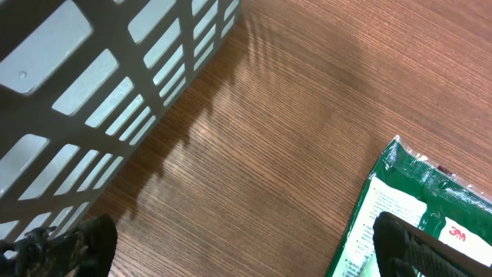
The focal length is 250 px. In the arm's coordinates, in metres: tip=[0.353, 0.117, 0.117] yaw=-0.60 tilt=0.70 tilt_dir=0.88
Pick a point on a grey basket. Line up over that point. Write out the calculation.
Grey basket: at (82, 129)
Where the gripper would land: (232, 212)
Gap right in the image ~ -0.065 m
Gap up in the image ~ 0.037 m
Image right, in the arm's axes = (cos(yaw), sin(yaw)) = (cos(-0.60), sin(-0.60)) = (0.825, -0.565)
Image up, in the arm's axes = (-sin(yaw), cos(yaw)) = (0.565, 0.825)
Move = gap right * image right + gap up * image up = -0.065 * (0.825, -0.565) + 0.037 * (0.565, 0.825) = (-0.033, 0.067) m
Goal = tip + move = (0.353, 0.117) + (-0.033, 0.067) = (0.320, 0.184) m
Length of the move = sqrt((-0.033)**2 + 0.067**2) = 0.075 m
Lined up already (within 0.02 m)? 0.075 >= 0.02, so no
